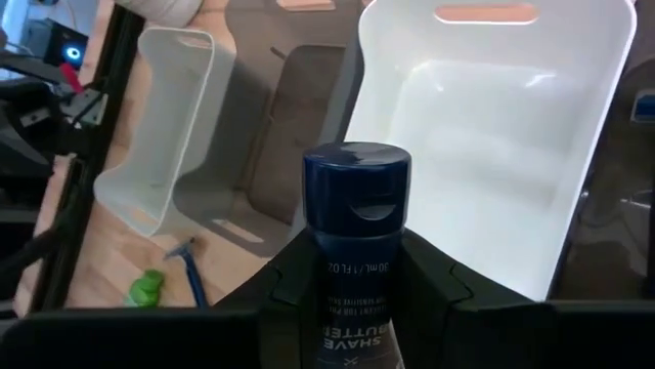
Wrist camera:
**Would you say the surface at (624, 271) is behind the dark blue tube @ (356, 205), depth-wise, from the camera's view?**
Yes.

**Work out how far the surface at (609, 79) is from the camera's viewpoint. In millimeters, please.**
148

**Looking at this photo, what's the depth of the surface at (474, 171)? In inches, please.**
9.4

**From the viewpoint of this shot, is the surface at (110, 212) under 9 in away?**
No.

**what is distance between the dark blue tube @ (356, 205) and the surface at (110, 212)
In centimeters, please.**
54.4

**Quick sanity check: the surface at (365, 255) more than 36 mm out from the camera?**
Yes.

